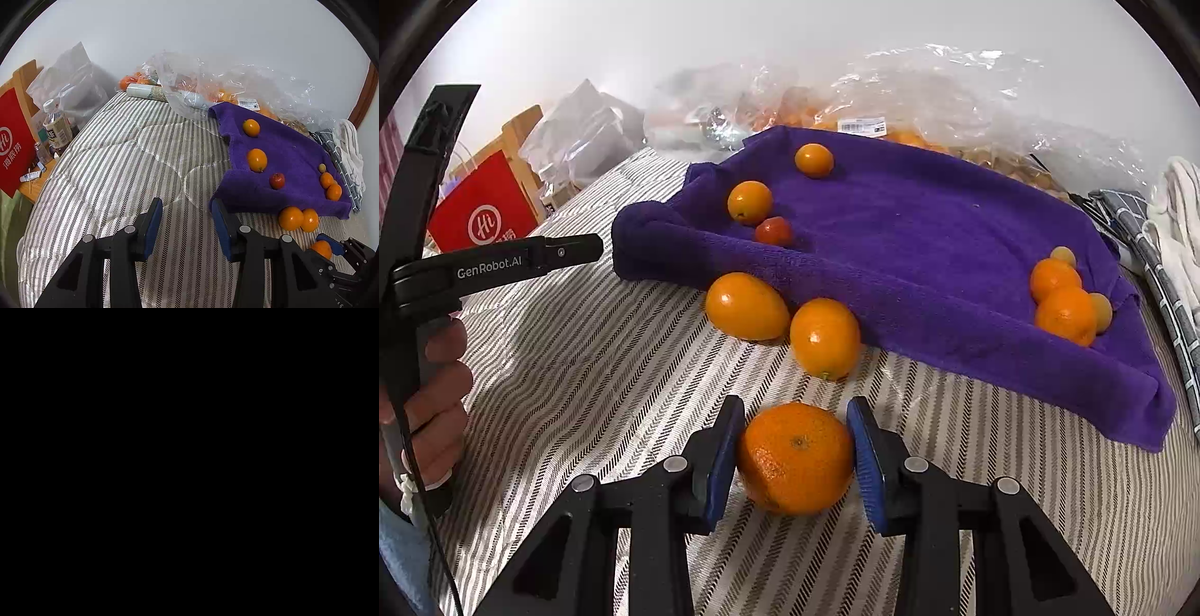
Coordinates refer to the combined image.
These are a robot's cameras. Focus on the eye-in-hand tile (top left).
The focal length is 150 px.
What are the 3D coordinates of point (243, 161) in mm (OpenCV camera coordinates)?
(63, -4, 156)

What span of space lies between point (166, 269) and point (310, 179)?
0.993 feet

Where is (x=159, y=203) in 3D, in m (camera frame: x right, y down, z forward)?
(-0.022, 0.030, 0.108)

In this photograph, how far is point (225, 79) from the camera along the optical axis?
31.8cm

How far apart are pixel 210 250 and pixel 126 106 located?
0.277 meters

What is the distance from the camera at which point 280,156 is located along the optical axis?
242 mm

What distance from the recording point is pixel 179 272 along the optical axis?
0.100 m

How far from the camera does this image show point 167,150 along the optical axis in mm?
194

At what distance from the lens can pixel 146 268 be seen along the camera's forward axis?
9.7 centimetres

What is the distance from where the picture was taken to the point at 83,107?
0.986 ft

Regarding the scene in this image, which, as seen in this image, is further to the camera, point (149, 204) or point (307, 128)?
point (307, 128)

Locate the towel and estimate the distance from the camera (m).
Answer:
(284, 161), 0.234 m

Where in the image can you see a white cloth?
(348, 151)

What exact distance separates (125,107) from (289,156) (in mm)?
346

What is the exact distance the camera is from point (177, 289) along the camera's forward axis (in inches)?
3.50

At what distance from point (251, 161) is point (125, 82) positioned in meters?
0.308

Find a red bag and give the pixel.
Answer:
[14, 142]

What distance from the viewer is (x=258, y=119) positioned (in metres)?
0.274

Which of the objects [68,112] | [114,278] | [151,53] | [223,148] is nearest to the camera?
[114,278]

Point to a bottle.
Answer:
(57, 128)

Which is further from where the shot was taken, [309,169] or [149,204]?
[309,169]
